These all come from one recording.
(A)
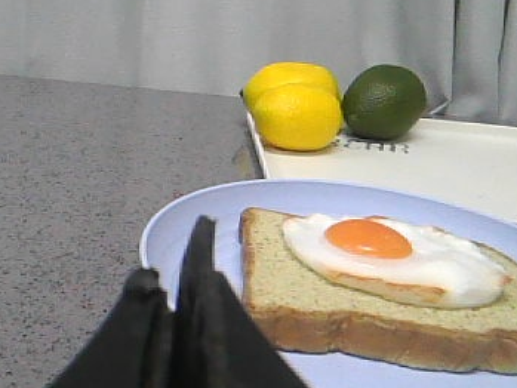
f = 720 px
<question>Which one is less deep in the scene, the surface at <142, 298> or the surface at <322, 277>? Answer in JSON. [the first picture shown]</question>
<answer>{"estimate": "surface at <142, 298>"}</answer>
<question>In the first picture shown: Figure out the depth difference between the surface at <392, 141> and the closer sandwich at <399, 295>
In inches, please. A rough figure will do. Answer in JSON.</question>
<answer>{"estimate_in": 14}</answer>
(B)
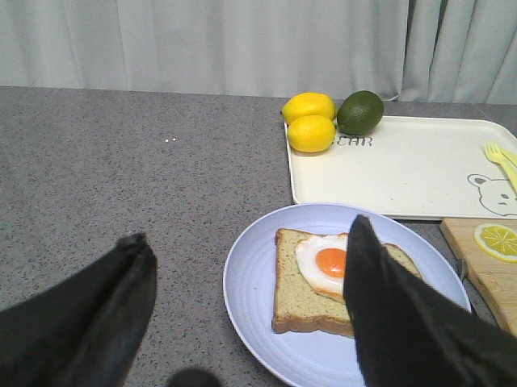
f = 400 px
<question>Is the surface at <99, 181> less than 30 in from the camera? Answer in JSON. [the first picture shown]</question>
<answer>{"estimate": true}</answer>
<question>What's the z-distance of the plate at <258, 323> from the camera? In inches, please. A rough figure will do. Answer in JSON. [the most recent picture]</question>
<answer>{"estimate_in": 14}</answer>
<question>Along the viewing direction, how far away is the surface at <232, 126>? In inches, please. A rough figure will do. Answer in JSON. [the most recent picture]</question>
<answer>{"estimate_in": 27}</answer>
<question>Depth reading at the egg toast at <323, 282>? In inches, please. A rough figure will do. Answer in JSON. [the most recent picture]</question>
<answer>{"estimate_in": 14}</answer>
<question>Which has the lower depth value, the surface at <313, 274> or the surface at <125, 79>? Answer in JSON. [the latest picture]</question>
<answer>{"estimate": "surface at <313, 274>"}</answer>
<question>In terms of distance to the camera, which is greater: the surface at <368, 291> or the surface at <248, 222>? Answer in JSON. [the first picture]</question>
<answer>{"estimate": "surface at <248, 222>"}</answer>
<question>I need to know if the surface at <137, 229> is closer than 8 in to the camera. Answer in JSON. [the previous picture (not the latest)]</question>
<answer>{"estimate": false}</answer>
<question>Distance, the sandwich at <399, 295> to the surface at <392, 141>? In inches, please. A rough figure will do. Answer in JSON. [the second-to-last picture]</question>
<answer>{"estimate_in": 15}</answer>
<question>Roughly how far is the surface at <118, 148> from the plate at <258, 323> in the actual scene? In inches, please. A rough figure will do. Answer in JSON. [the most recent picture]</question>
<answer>{"estimate_in": 15}</answer>
